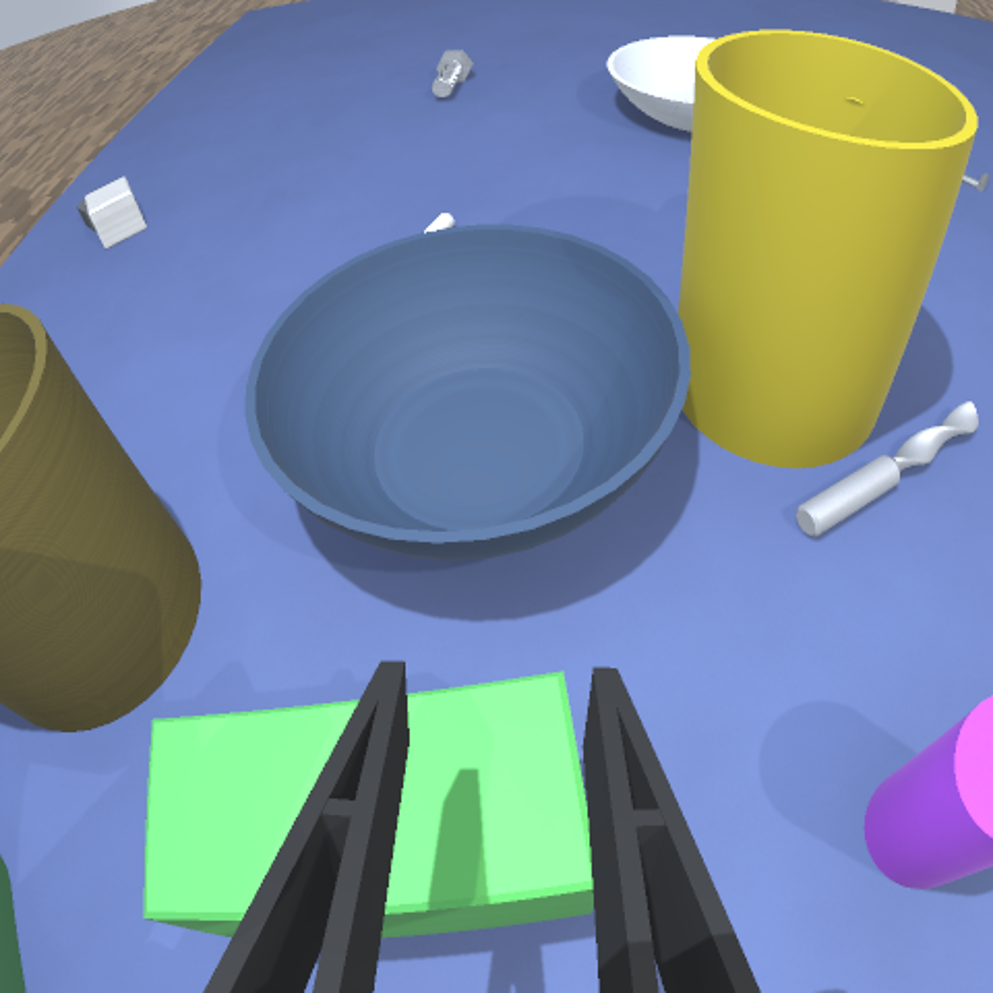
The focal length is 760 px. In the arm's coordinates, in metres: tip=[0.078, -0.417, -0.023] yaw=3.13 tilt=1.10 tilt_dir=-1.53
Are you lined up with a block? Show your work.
Block: pixel (454, 826)
Spot straight below the gripper: (516, 776)
Error right in the image ≈ -0.010 m
Error up in the image ≈ -0.008 m
Image right, in the arm's axes = (cos(yaw), sin(yaw)) = (cos(3.13), sin(3.13)) = (-1.000, 0.012)
Image up, in the arm's axes = (-sin(yaw), cos(yaw)) = (-0.012, -1.000)
Move = error right · image right + error up · image up = -0.010 · (-1.000, 0.012) + (-0.008) · (-0.012, -1.000) = (0.010, 0.008) m
Target = tip + move = (0.078, -0.417) + (0.010, 0.008) = (0.088, -0.409) m
Length of the move = √(0.010² + 0.008²) = 0.013 m
Lined up (within 0.02 m)? 0.013 < 0.02, so yes
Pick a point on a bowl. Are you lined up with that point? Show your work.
Bowl: pixel (468, 389)
Spot straight below the gripper: (516, 776)
Error right in the image ≈ -0.022 m
Error up in the image ≈ 0.143 m
Image right, in the arm's axes = (cos(yaw), sin(yaw)) = (cos(3.13), sin(3.13)) = (-1.000, 0.012)
Image up, in the arm's axes = (-sin(yaw), cos(yaw)) = (-0.012, -1.000)
Move = error right · image right + error up · image up = -0.022 · (-1.000, 0.012) + 0.143 · (-0.012, -1.000) = (0.020, -0.143) m
Target = tip + move = (0.078, -0.417) + (0.020, -0.143) = (0.098, -0.560) m
Length of the move = √(0.020² + (-0.143)²) = 0.144 m
Lined up (within 0.02 m)? 0.144 ≥ 0.02, so no
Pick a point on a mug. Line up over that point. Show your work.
Mug: pixel (21, 540)
Spot straight below the gripper: (516, 776)
Error right in the image ≈ -0.106 m
Error up in the image ≈ 0.039 m
Image right, in the arm's axes = (cos(yaw), sin(yaw)) = (cos(3.13), sin(3.13)) = (-1.000, 0.012)
Image up, in the arm's axes = (-sin(yaw), cos(yaw)) = (-0.012, -1.000)
Move = error right · image right + error up · image up = -0.106 · (-1.000, 0.012) + 0.039 · (-0.012, -1.000) = (0.106, -0.040) m
Target = tip + move = (0.078, -0.417) + (0.106, -0.040) = (0.184, -0.457) m
Length of the move = √(0.106² + (-0.040)²) = 0.113 m
Lined up before moving (within 0.02 m)? 0.113 ≥ 0.02, so no
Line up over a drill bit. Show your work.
Drill bit: pixel (882, 474)
Spot straight below the gripper: (516, 776)
Error right in the image ≈ 0.106 m
Error up in the image ≈ 0.097 m
Image right, in the arm's axes = (cos(yaw), sin(yaw)) = (cos(3.13), sin(3.13)) = (-1.000, 0.012)
Image up, in the arm's axes = (-sin(yaw), cos(yaw)) = (-0.012, -1.000)
Move = error right · image right + error up · image up = 0.106 · (-1.000, 0.012) + 0.097 · (-0.012, -1.000) = (-0.107, -0.096) m
Target = tip + move = (0.078, -0.417) + (-0.107, -0.096) = (-0.029, -0.513) m
Length of the move = √((-0.107)² + (-0.096)²) = 0.144 m
Lined up before moving (within 0.02 m)? 0.144 ≥ 0.02, so no
